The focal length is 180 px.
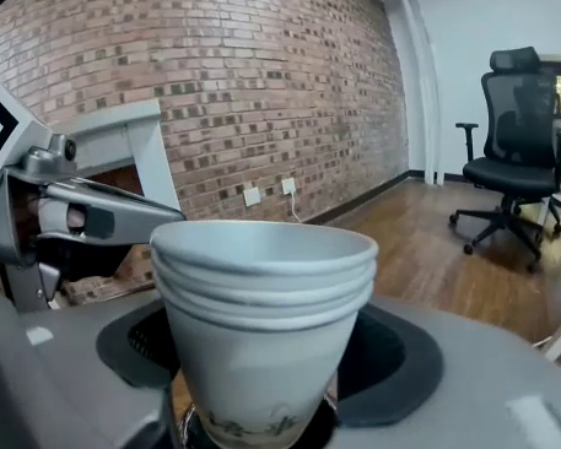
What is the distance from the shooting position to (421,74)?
3.986 feet

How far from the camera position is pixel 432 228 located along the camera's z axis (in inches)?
39.88

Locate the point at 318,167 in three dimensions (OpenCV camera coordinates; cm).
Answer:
(25.0, -36.5, 115.5)

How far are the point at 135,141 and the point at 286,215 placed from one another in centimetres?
94.7

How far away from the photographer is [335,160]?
1.23m

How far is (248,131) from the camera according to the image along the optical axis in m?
0.83

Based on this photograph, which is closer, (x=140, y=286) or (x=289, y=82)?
(x=140, y=286)

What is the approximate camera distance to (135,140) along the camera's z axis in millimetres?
203

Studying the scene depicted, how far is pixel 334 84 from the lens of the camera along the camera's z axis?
3.405ft

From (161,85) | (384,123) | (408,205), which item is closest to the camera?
(161,85)

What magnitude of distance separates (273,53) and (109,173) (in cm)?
101.0

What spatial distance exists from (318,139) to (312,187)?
310mm

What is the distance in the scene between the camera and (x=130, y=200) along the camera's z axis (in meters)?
0.10

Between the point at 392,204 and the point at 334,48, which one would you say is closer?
the point at 334,48

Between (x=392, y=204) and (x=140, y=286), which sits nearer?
(x=140, y=286)

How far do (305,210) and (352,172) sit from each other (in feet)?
1.79

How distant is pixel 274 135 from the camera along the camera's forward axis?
3.008 ft

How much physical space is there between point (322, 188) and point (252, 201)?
1.695ft

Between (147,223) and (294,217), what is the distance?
1059 mm

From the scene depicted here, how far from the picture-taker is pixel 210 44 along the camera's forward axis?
0.58 metres

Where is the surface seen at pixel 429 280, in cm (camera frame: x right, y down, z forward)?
(63.8, 25.7, 69.5)

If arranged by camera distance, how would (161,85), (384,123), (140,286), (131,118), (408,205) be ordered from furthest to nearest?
(384,123) → (408,205) → (140,286) → (161,85) → (131,118)

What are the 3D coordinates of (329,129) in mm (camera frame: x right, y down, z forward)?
(337, -623, 1120)
